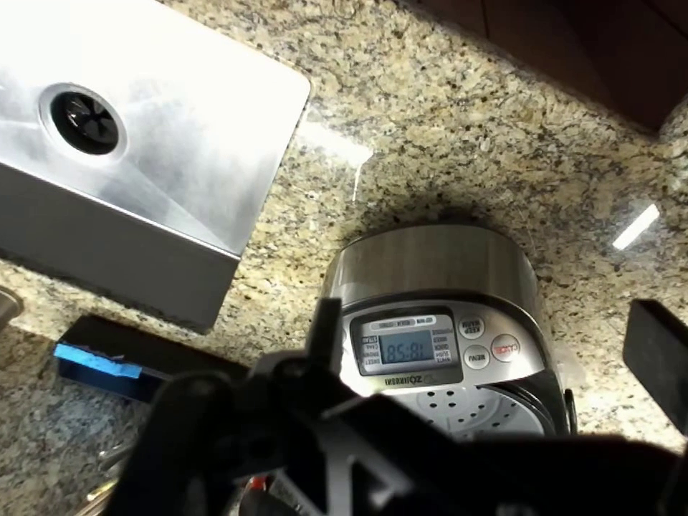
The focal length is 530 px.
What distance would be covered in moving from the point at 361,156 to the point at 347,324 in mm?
170

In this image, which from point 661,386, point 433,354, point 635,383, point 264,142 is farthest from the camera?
point 635,383

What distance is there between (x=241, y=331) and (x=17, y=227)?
1.024ft

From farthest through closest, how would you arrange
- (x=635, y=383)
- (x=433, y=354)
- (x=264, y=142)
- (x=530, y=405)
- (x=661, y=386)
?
(x=635, y=383) → (x=264, y=142) → (x=530, y=405) → (x=433, y=354) → (x=661, y=386)

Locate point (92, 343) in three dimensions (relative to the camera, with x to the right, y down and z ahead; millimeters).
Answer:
(-310, 106, 678)

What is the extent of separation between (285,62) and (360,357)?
10.15 inches

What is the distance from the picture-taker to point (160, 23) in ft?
1.55

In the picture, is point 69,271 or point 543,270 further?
point 69,271

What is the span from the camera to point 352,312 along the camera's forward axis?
0.42m

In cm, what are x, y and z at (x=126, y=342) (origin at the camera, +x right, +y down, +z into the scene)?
(-27.7, 10.8, 69.6)

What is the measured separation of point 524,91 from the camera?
0.44 meters

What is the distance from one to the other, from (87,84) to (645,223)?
644mm

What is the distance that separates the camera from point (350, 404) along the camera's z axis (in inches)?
3.78

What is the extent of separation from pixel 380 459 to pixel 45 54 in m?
0.71

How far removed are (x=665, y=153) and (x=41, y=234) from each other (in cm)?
72.4

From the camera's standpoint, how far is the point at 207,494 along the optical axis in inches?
3.62

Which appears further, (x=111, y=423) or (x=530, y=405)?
(x=111, y=423)

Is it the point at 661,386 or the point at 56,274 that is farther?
the point at 56,274

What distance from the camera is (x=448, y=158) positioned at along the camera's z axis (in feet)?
1.61

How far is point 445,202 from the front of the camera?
0.52 m

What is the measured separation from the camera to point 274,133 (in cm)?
52.6

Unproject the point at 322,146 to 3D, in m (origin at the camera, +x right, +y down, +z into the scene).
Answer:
(-0.020, -0.106, 0.501)

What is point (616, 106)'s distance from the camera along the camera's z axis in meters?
0.47
